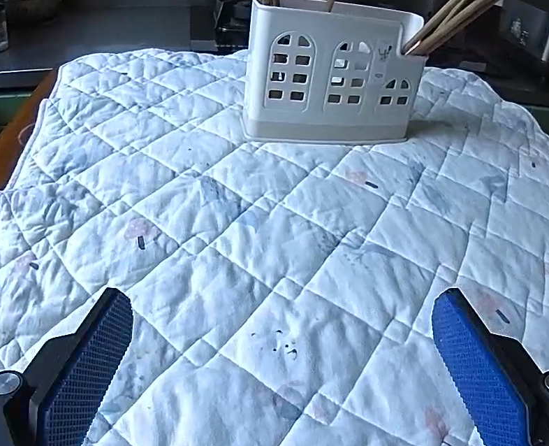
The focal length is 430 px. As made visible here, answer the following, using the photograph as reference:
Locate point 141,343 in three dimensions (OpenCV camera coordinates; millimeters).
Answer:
(-79, 73, 243)

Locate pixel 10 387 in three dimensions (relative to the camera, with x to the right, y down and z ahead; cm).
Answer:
(-5.2, 3.4, 6.9)

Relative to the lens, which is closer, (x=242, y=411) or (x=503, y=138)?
(x=242, y=411)

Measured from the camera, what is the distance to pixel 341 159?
0.436m

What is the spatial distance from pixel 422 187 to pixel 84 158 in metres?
0.334

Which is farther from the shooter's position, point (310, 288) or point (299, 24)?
point (299, 24)

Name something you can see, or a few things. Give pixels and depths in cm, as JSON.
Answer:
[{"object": "white quilted cloth", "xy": [278, 229], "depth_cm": 33.8}]

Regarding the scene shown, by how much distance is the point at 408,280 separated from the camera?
30.5cm

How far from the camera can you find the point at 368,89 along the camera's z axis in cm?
42.8

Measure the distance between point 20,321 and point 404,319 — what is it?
25.2 centimetres

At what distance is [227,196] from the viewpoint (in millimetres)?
364

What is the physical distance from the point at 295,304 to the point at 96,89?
16.20 inches

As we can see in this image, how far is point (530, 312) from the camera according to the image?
0.941 feet

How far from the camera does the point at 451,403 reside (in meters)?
0.226

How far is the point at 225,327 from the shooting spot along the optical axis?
10.28 inches

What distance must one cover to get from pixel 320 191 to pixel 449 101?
0.362 m

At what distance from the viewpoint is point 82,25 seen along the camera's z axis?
32.86 inches

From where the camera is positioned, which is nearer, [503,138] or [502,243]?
[502,243]
